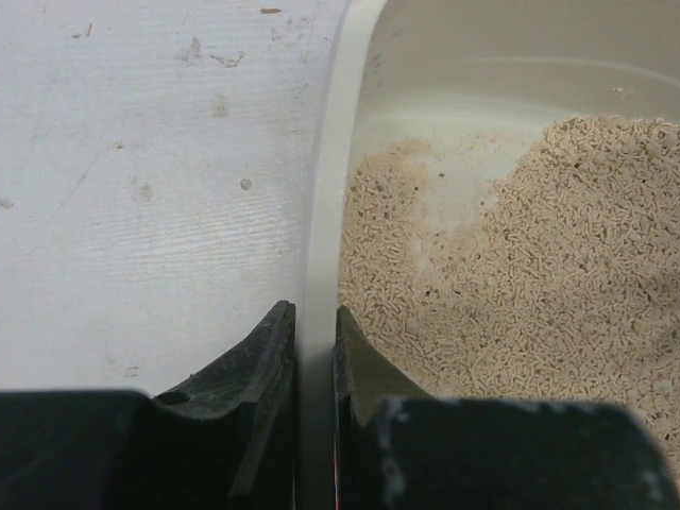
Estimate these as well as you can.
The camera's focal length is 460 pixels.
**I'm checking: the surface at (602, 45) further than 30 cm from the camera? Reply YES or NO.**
NO.

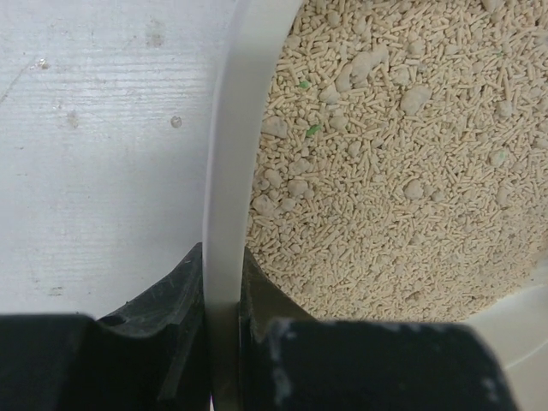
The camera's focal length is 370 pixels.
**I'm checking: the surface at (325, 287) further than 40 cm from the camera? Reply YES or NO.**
NO.

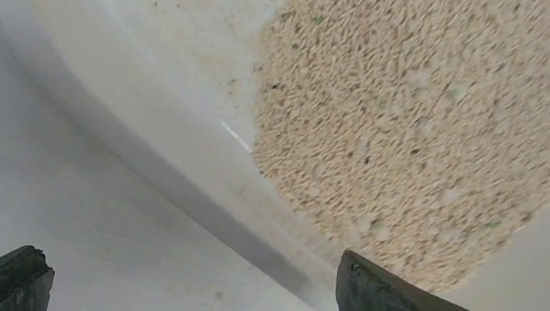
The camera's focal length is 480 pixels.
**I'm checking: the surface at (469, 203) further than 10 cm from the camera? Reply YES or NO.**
YES.

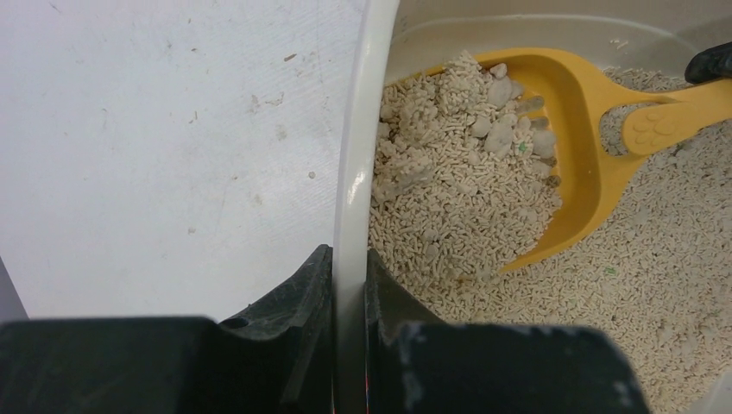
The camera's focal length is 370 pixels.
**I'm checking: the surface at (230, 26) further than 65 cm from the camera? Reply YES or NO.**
NO.

